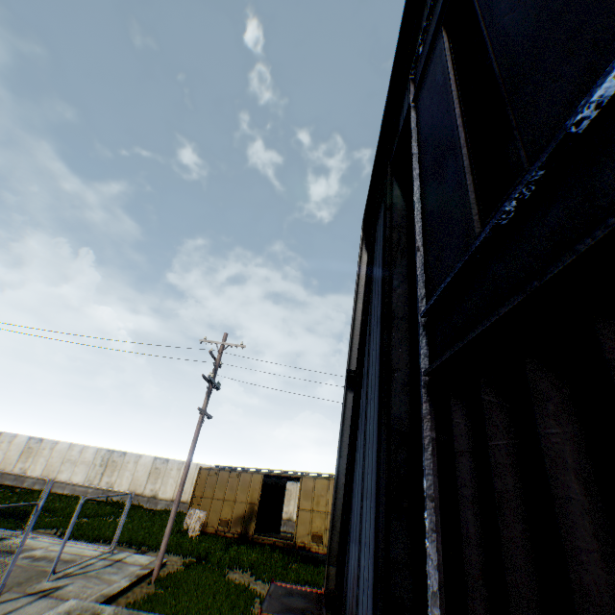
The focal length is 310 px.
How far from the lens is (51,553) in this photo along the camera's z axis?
38.0 feet

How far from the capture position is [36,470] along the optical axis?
996 inches

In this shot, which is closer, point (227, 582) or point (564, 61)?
point (564, 61)

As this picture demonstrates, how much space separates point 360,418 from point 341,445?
1.20m

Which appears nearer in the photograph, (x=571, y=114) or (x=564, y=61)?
(x=571, y=114)

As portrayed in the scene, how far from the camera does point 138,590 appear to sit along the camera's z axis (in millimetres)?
10078

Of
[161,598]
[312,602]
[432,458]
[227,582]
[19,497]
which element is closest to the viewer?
[432,458]

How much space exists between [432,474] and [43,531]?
20284 mm

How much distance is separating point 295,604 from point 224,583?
298 inches

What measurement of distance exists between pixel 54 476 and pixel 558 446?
3481 cm

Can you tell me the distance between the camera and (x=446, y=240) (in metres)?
3.25

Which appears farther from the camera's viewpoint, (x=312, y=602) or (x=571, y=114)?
(x=312, y=602)

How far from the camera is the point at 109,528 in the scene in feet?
53.8

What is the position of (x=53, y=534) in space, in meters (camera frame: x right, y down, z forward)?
(-11.92, 10.66, 14.42)

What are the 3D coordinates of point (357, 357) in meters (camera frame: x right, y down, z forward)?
(1.44, 1.44, 8.78)

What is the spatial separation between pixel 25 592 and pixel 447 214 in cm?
1373

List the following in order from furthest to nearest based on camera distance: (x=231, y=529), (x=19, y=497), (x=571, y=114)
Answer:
(x=19, y=497) > (x=231, y=529) > (x=571, y=114)

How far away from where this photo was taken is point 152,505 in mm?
24359

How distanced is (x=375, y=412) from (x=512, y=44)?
220 inches

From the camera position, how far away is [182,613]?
338 inches

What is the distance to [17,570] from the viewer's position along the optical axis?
968cm

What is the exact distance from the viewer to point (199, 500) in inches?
778

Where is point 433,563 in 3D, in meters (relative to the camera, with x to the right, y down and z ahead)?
(1.01, 2.04, 2.45)
